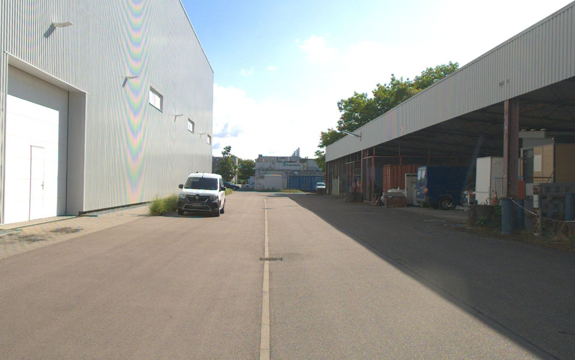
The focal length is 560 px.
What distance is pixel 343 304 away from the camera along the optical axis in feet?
23.4

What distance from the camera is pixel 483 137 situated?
40635 mm

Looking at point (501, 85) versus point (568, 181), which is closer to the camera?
point (568, 181)

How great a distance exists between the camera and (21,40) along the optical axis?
15.2 m

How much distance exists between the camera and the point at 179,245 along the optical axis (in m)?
13.5

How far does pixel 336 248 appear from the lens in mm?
13201

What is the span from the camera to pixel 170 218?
72.1 feet

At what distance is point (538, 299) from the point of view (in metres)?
7.32

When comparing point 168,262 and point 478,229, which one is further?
point 478,229

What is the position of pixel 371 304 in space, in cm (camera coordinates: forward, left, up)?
(719, -107, -151)

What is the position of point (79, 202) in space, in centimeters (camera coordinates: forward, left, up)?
(2076, 778, -79)

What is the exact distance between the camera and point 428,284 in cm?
852

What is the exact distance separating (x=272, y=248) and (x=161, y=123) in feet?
78.1

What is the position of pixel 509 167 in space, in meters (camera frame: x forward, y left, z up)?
(17.74, -6.96, 0.36)

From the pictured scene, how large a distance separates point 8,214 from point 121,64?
1147 centimetres

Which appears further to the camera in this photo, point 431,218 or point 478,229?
point 431,218

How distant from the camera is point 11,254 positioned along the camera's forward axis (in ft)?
34.4

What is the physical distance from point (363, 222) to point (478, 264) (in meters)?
11.1

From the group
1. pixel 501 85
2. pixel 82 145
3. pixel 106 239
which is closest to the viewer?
pixel 106 239

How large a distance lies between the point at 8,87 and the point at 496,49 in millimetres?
15123

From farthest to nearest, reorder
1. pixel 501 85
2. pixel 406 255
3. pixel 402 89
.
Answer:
pixel 402 89 → pixel 501 85 → pixel 406 255

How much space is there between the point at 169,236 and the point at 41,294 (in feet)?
26.6

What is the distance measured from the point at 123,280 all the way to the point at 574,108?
84.3 feet
